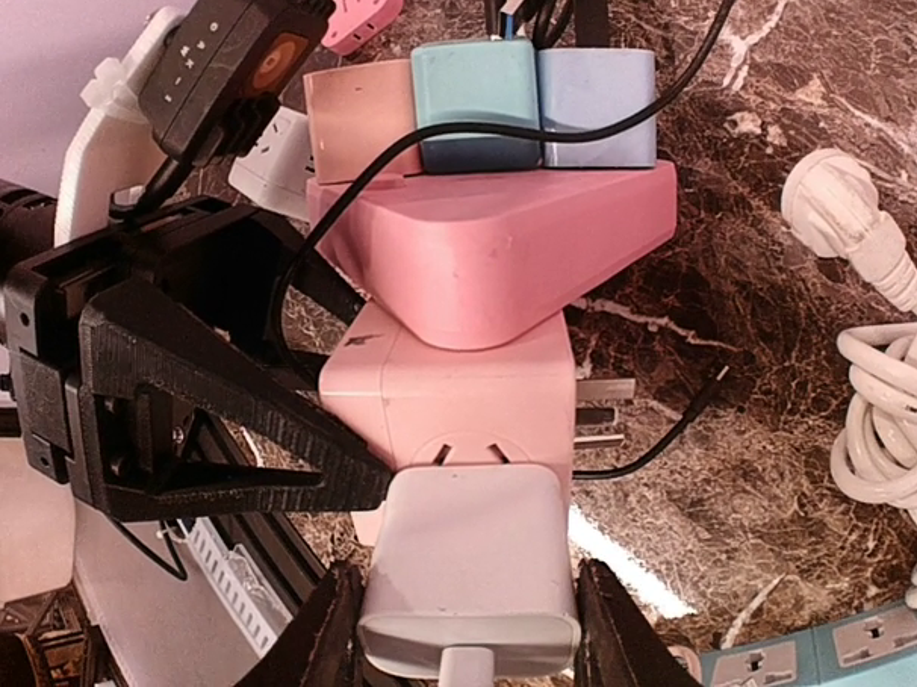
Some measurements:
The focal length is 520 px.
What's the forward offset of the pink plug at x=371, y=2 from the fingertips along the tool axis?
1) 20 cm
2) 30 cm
2
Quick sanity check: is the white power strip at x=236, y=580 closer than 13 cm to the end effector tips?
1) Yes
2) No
2
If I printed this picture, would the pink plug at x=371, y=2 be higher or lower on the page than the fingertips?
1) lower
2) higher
2
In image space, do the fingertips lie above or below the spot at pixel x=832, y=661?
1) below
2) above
2
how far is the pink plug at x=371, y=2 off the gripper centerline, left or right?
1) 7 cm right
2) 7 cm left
2
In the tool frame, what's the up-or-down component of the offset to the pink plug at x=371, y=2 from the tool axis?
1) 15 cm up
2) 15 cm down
1
